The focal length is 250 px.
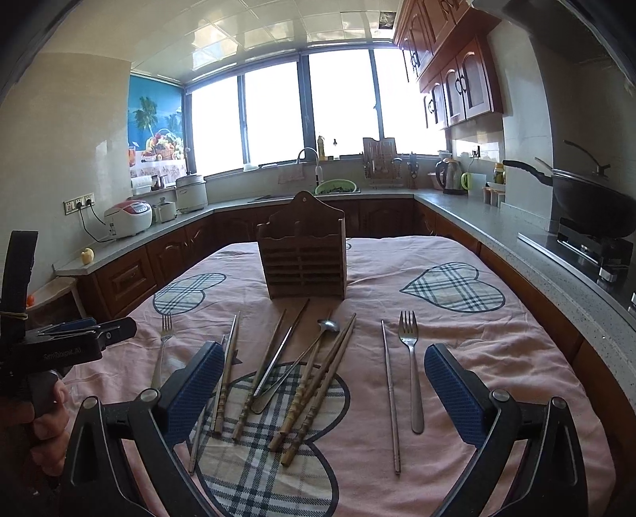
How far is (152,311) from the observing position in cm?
42.2

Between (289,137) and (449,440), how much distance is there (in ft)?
8.059

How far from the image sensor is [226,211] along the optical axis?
65.76 inches

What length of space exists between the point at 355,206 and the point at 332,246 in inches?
47.93

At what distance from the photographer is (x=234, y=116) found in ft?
6.672

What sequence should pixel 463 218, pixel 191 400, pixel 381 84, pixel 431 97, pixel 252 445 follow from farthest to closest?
1. pixel 381 84
2. pixel 431 97
3. pixel 463 218
4. pixel 252 445
5. pixel 191 400

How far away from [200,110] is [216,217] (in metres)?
1.519

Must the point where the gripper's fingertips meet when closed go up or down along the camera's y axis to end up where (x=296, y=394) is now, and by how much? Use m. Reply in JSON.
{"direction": "down", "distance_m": 0.092}

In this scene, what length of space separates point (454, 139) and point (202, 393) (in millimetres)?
2457

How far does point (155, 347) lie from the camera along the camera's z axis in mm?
320

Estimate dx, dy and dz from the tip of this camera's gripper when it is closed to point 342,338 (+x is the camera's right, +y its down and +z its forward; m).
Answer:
(0.025, 0.053, 0.196)

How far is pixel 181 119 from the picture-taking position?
195.8 centimetres

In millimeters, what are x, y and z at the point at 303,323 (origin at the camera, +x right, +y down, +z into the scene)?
(-31, 78, 374)

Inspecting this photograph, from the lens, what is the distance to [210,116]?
204.5 centimetres

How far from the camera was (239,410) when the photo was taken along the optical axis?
22.7cm

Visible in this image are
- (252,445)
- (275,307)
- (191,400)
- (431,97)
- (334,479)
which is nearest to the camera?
(191,400)

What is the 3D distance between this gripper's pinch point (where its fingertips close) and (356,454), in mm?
136

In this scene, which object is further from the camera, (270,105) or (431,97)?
(270,105)

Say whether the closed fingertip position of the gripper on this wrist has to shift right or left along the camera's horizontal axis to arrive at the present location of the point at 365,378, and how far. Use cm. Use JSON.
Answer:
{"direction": "right", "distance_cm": 4.7}

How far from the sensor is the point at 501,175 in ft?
3.461

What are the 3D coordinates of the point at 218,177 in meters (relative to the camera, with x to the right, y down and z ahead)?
(-1.062, -0.969, 2.184)

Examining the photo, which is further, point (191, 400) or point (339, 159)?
point (339, 159)

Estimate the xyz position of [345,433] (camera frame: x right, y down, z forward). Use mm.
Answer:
(22, 152, 196)

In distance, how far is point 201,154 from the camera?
2239 millimetres

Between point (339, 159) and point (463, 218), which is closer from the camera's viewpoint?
point (463, 218)

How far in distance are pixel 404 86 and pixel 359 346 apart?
2.418 m

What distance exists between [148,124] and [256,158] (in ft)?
3.917
